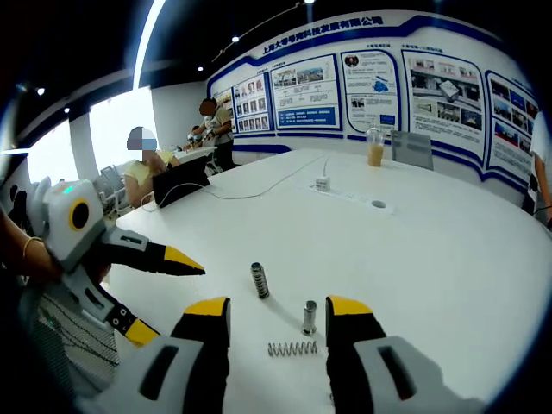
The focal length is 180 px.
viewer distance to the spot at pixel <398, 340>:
0.045 metres.
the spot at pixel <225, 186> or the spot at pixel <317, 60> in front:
The spot at pixel <225, 186>.
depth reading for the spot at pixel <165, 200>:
0.549 metres.
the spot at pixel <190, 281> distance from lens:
0.252 metres.
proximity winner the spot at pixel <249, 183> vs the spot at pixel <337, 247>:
The spot at pixel <337, 247>.
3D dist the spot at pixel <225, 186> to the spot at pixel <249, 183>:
0.090 metres.
